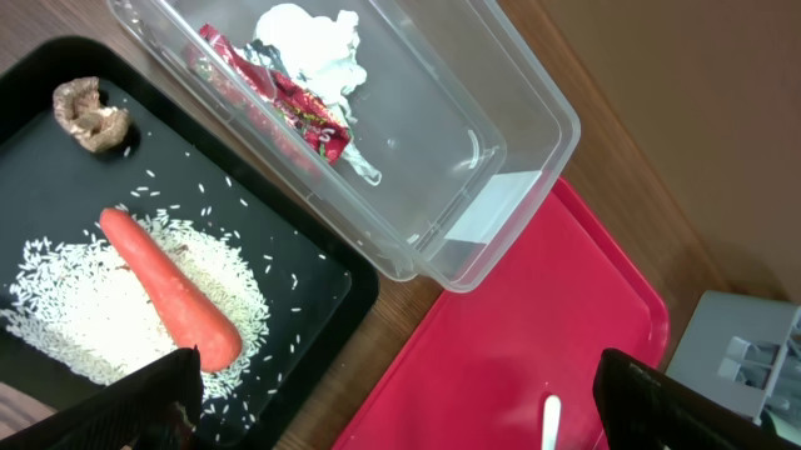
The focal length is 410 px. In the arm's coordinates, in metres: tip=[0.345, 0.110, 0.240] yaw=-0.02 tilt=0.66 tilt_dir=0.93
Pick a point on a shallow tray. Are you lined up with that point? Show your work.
Shallow tray: pixel (175, 138)
Where the gripper would land, going straight down: (271, 286)
Gap right in the image ~ -0.071 m
Gap up in the image ~ 0.111 m
Image right, in the arm's axes = (cos(yaw), sin(yaw)) = (cos(-0.02), sin(-0.02)) = (1.000, -0.020)
Image up, in the arm's axes = (-sin(yaw), cos(yaw)) = (0.020, 1.000)
Move = gap right * image right + gap up * image up = -0.071 * (1.000, -0.020) + 0.111 * (0.020, 1.000) = (-0.069, 0.112) m
Target = tip + move = (0.345, 0.110) + (-0.069, 0.112) = (0.276, 0.222) m
Distance to move = sqrt((-0.069)**2 + 0.112**2) = 0.132 m
Lined up (within 0.02 m)? 0.132 >= 0.02, so no
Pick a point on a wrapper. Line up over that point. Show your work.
Wrapper: pixel (294, 106)
Where the gripper would land, going straight down: (271, 286)
Gap right in the image ~ 0.008 m
Gap up in the image ~ 0.135 m
Image right, in the arm's axes = (cos(yaw), sin(yaw)) = (cos(-0.02), sin(-0.02)) = (1.000, -0.020)
Image up, in the arm's axes = (-sin(yaw), cos(yaw)) = (0.020, 1.000)
Move = gap right * image right + gap up * image up = 0.008 * (1.000, -0.020) + 0.135 * (0.020, 1.000) = (0.011, 0.135) m
Target = tip + move = (0.345, 0.110) + (0.011, 0.135) = (0.356, 0.245) m
Distance to move = sqrt(0.011**2 + 0.135**2) = 0.135 m
Lined up before moving (within 0.02 m)? 0.135 >= 0.02, so no
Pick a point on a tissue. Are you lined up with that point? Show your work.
Tissue: pixel (307, 30)
Where the gripper would land, going straight down: (271, 286)
Gap right in the image ~ 0.017 m
Gap up in the image ~ 0.199 m
Image right, in the arm's axes = (cos(yaw), sin(yaw)) = (cos(-0.02), sin(-0.02)) = (1.000, -0.020)
Image up, in the arm's axes = (-sin(yaw), cos(yaw)) = (0.020, 1.000)
Move = gap right * image right + gap up * image up = 0.017 * (1.000, -0.020) + 0.199 * (0.020, 1.000) = (0.021, 0.199) m
Target = tip + move = (0.345, 0.110) + (0.021, 0.199) = (0.366, 0.309) m
Distance to move = sqrt(0.021**2 + 0.199**2) = 0.200 m
Lined up (within 0.02 m)? 0.200 >= 0.02, so no
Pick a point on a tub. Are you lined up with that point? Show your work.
Tub: pixel (526, 138)
Where the gripper would land, going straight down: (271, 286)
Gap right in the image ~ 0.214 m
Gap up in the image ~ 0.135 m
Image right, in the arm's axes = (cos(yaw), sin(yaw)) = (cos(-0.02), sin(-0.02)) = (1.000, -0.020)
Image up, in the arm's axes = (-sin(yaw), cos(yaw)) = (0.020, 1.000)
Move = gap right * image right + gap up * image up = 0.214 * (1.000, -0.020) + 0.135 * (0.020, 1.000) = (0.217, 0.131) m
Target = tip + move = (0.345, 0.110) + (0.217, 0.131) = (0.562, 0.241) m
Distance to move = sqrt(0.217**2 + 0.131**2) = 0.253 m
Lined up (within 0.02 m)? 0.253 >= 0.02, so no
